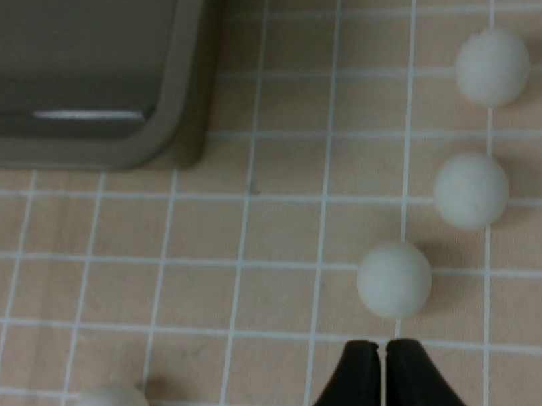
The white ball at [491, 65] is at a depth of 32 cm.
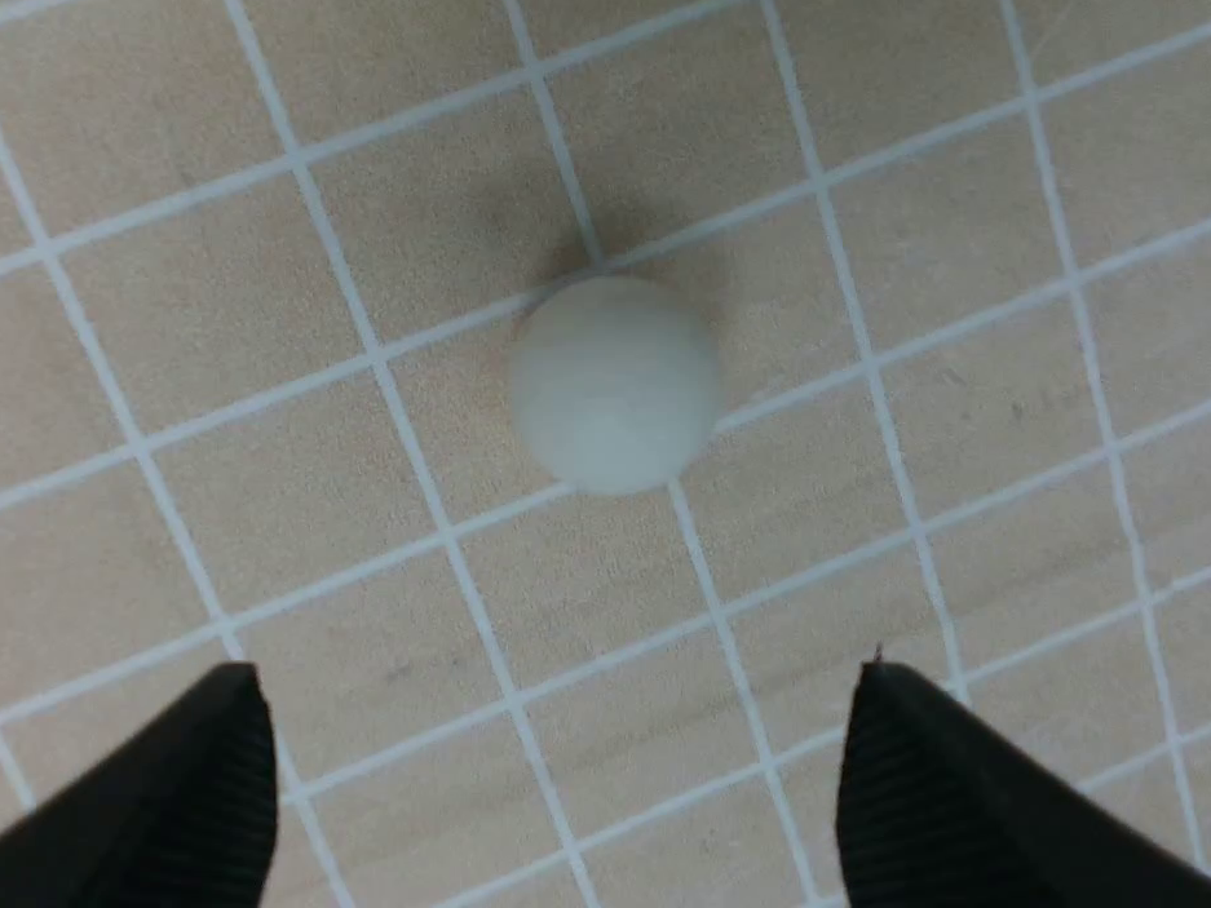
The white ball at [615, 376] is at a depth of 20 cm.
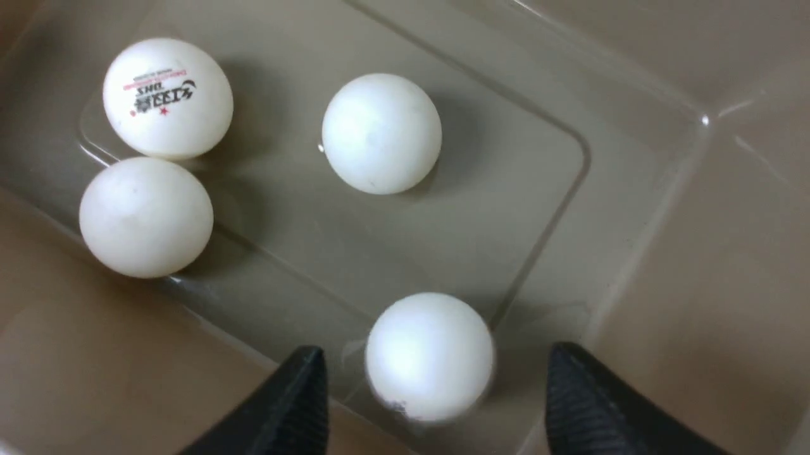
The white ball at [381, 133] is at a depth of 18 cm.
